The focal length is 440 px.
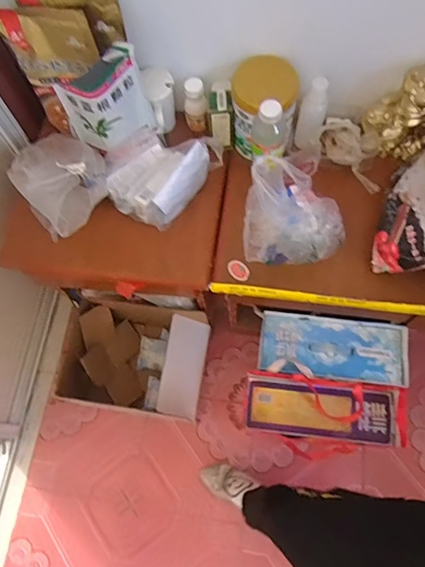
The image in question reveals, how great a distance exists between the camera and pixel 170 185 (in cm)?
87.0

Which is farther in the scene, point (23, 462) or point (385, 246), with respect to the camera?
point (23, 462)

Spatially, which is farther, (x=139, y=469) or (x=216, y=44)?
(x=139, y=469)

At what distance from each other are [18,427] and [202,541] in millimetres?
607

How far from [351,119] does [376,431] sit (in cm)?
72.8

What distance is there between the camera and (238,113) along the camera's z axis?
0.882 meters

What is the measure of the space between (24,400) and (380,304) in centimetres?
102.8

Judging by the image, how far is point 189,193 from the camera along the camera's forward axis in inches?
36.29

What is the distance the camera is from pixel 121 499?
121.5 centimetres

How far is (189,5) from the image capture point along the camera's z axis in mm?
902

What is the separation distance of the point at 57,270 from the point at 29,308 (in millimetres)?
396

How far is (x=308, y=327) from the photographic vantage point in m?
1.076

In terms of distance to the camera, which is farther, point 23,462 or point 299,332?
point 23,462

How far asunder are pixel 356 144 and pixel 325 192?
4.39 inches

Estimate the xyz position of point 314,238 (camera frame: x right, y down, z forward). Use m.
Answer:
(0.200, -0.088, 0.860)

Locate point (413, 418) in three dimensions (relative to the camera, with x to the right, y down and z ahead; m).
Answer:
(0.569, 0.383, 1.238)

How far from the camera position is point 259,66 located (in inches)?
34.64

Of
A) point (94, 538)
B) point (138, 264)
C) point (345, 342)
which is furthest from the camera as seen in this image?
point (94, 538)

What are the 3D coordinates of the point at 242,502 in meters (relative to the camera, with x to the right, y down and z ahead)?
(0.076, 0.559, 1.114)

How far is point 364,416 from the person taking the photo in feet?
3.476

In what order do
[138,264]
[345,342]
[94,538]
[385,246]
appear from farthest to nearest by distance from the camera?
[94,538]
[345,342]
[138,264]
[385,246]

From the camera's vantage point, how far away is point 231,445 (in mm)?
1264

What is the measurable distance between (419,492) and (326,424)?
359 millimetres
